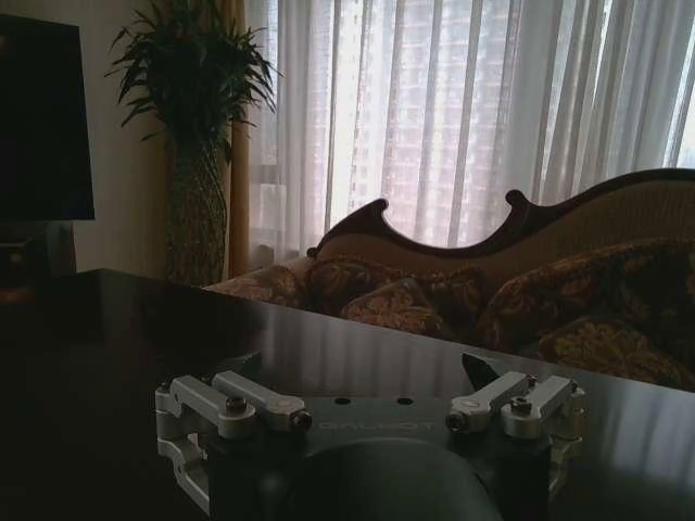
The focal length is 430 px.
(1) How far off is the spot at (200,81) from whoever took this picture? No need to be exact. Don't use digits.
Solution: six feet
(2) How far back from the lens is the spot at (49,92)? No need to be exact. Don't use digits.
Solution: seven feet
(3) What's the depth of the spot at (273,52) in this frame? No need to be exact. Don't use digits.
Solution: eight feet
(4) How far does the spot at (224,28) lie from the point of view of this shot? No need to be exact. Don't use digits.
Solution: six feet
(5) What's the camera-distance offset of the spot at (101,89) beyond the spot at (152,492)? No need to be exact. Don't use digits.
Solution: seven feet
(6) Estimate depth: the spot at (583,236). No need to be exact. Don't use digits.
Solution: five feet
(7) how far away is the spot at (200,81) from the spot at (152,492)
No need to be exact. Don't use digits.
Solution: six feet
